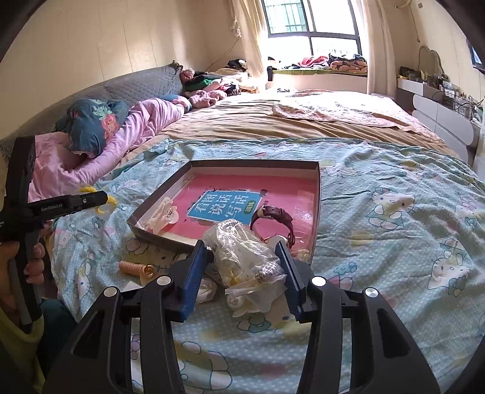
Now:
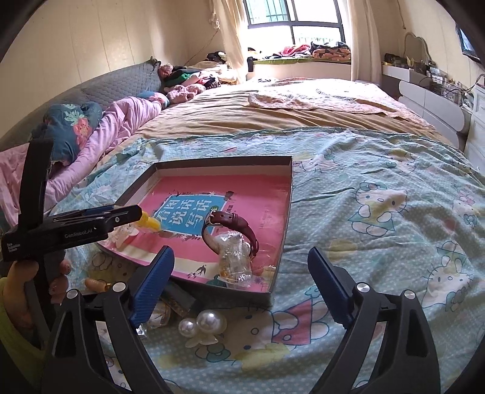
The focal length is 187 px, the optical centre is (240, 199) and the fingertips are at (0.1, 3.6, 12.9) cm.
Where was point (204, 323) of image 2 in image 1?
[250, 295]
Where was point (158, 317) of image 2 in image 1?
[205, 292]
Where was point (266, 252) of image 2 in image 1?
[299, 238]
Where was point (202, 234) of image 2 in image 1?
[251, 224]
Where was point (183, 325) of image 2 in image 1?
[232, 297]
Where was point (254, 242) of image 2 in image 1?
[292, 231]
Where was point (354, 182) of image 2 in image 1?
[370, 186]
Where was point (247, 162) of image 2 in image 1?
[277, 165]
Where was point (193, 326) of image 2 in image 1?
[241, 298]
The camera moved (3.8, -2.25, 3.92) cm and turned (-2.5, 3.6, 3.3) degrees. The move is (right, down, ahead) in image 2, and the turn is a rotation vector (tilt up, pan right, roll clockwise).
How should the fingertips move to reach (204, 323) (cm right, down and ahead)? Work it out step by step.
In image 1: (250, 295)
Lens distortion: too large to triangulate
Estimated depth ~ 13.5 cm
Right of the camera ~ -3.1 cm
Down from the camera ~ 10.9 cm
From the fingertips = (right, down, depth) - fingertips = (-3.1, 10.9, 13.5) - (0.1, 3.6, 12.9) = (-3.2, 7.3, 0.6) cm
Is that point where the fingertips would close? no
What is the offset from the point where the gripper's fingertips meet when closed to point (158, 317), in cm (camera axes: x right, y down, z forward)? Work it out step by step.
In image 1: (205, 292)
Lens distortion: too large to triangulate
Estimated depth ~ 14.8 cm
Right of the camera ~ -8.3 cm
Down from the camera ~ 12.1 cm
From the fingertips = (right, down, depth) - fingertips = (-8.3, 12.1, 14.8) - (0.1, 3.6, 12.9) = (-8.4, 8.5, 1.9) cm
Is that point where the fingertips would close? no
